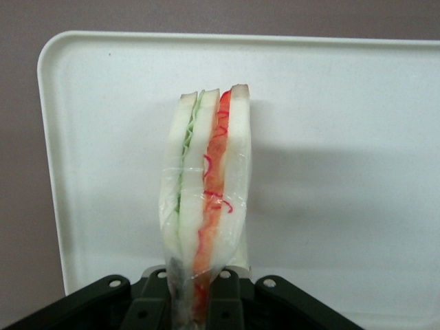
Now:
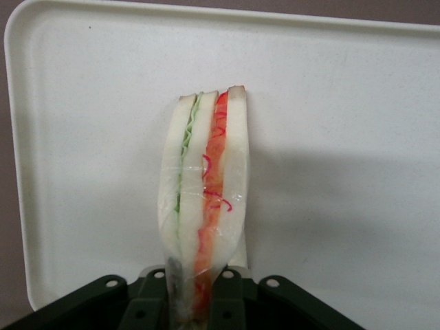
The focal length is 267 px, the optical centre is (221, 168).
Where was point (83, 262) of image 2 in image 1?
[112, 259]
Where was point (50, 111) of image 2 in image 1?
[77, 128]
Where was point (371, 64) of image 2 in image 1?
[352, 72]
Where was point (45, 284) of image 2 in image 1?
[79, 281]
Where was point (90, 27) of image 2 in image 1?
[110, 54]
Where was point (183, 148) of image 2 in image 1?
moved
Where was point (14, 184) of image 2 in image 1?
[46, 194]
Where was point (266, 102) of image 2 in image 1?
[265, 110]
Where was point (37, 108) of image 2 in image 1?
[66, 126]
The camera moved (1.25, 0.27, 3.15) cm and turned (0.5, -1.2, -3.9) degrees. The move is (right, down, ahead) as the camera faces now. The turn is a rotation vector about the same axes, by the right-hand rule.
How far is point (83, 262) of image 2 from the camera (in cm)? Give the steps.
Same point in image 1: (112, 259)
Lens distortion: small
Without the rotation = (112, 259) rotated by (-0.5, 1.2, 3.9) degrees = (112, 253)
Disparity in x = 112 - 83 = 29 px
Pixels from centre = 112 - 221 = -109 px
Depth = (focal length * move right - pixels from centre * move ahead) / disparity = (267 * 1.25 - (-109) * 3.15) / 29 = (333.75 - (-343.35)) / 29 = 677.1 / 29 = 23.3 cm
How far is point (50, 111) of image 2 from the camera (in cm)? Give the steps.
Same point in image 1: (77, 128)
Lens distortion: small
Without the rotation = (77, 128) rotated by (-0.5, 1.2, 3.9) degrees = (87, 121)
Disparity in x = 87 - 50 = 37 px
Pixels from centre = 87 - 221 = -134 px
Depth = (focal length * move right - pixels from centre * move ahead) / disparity = (267 * 1.25 - (-134) * 3.15) / 37 = (333.75 - (-422.1)) / 37 = 755.85 / 37 = 20.4 cm
